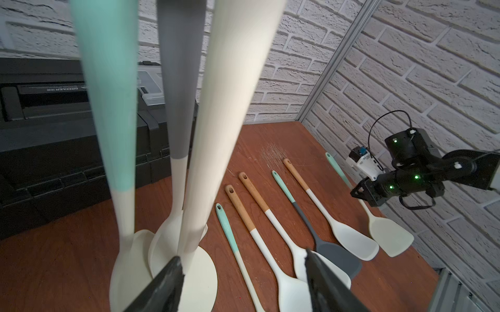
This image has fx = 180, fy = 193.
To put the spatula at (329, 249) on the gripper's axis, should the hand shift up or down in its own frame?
down
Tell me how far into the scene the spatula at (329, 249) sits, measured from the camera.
44.6 cm
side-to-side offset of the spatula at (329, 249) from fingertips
21.2 cm to the right
